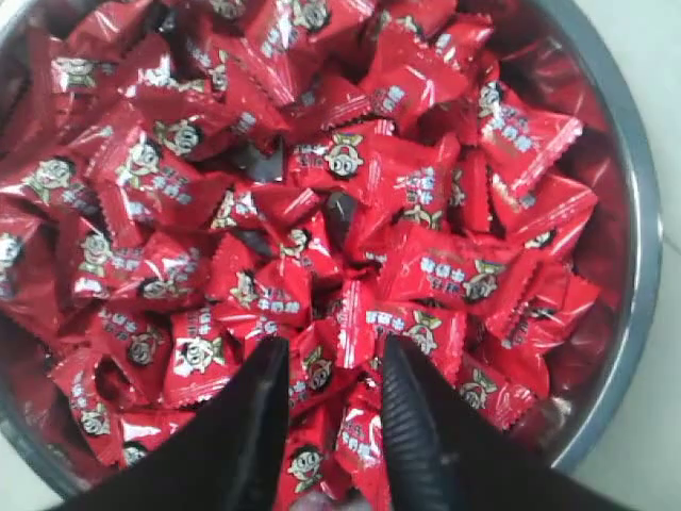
How far away does the spot at pixel (296, 248) sit from the point where this was shot? Use cm. 18.6 centimetres
For this image, determine the depth of the spot at pixel (463, 49). Use cm. 16.8 centimetres
What's the camera depth reading for the spot at pixel (227, 180)? Use cm. 18.3 centimetres
Give the depth of the spot at pixel (55, 65) relative to the camera. Use cm. 17.2 centimetres
Give the depth of the spot at pixel (82, 302) relative to the camera. Use cm. 18.4 centimetres
Find out if the spot at pixel (344, 414) is farther than 10 centimetres from the camera yes
